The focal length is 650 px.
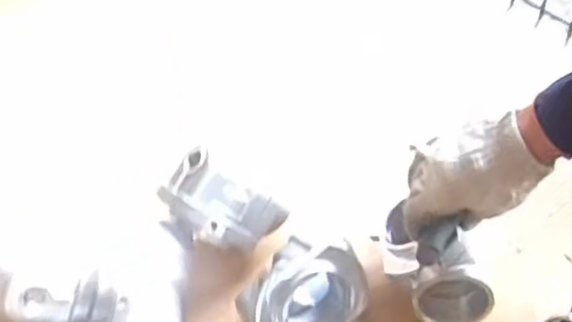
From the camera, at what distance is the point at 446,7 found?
1.093 meters

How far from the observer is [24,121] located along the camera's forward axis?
1.149 meters

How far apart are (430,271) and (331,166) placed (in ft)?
1.807

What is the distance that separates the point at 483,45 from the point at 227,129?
462 millimetres

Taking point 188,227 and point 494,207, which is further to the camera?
point 188,227

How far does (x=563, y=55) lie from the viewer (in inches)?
38.19

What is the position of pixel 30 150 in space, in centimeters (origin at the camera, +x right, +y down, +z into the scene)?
(-43.2, -1.8, 111.4)

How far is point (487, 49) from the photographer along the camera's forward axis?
1049mm

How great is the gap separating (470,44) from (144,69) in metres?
0.566

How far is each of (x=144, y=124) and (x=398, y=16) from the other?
500 mm

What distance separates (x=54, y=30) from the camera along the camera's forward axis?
3.688ft

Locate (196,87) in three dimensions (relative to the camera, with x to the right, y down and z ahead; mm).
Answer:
(-159, -132, 1161)

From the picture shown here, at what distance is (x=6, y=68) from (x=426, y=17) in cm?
72.4

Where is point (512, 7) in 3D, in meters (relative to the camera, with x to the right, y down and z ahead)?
(0.365, -0.247, 1.026)

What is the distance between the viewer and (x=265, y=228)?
66.8 cm

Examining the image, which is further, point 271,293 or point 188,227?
point 188,227

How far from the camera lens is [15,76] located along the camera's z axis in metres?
1.125

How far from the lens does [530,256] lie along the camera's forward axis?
685 millimetres

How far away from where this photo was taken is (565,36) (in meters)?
0.967

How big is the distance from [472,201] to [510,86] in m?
0.554
